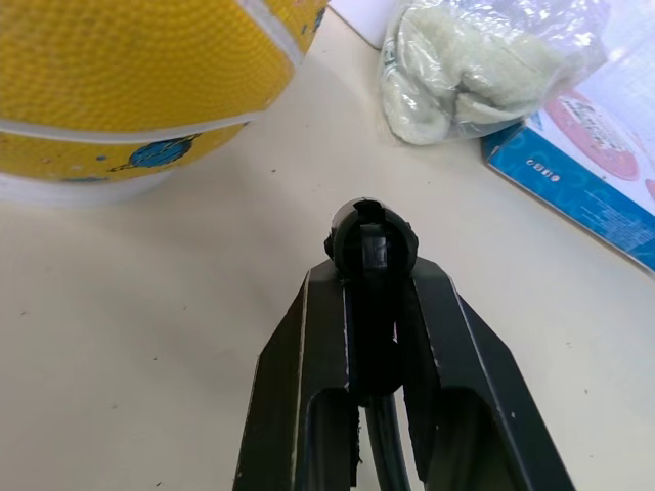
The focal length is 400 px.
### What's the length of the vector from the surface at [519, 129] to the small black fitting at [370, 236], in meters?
roughly 0.285 m

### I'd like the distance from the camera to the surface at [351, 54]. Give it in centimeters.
Estimated at 34.0 cm.

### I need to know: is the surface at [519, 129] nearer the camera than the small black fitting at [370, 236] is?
no

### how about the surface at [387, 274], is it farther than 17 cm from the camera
no

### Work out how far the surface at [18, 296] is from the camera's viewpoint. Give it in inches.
That's 5.1 in.

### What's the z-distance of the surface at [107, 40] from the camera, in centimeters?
It's roughly 7.8 cm from the lens.

